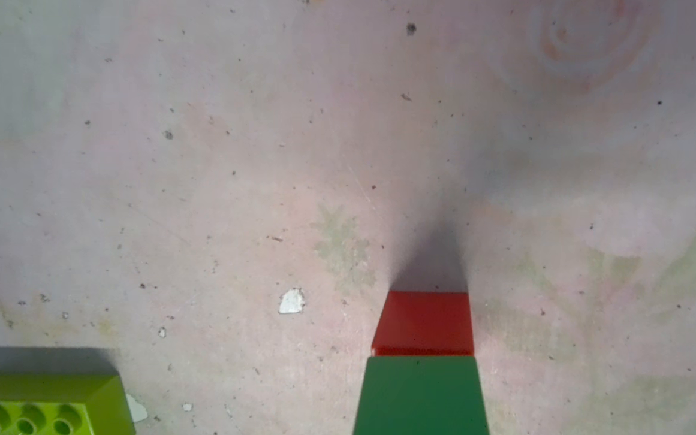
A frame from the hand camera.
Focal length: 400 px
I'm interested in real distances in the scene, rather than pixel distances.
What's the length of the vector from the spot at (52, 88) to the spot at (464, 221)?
162 millimeters

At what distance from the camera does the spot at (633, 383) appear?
146 millimeters

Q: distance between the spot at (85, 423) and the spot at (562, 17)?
237 millimeters

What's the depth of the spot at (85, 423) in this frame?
188 millimeters

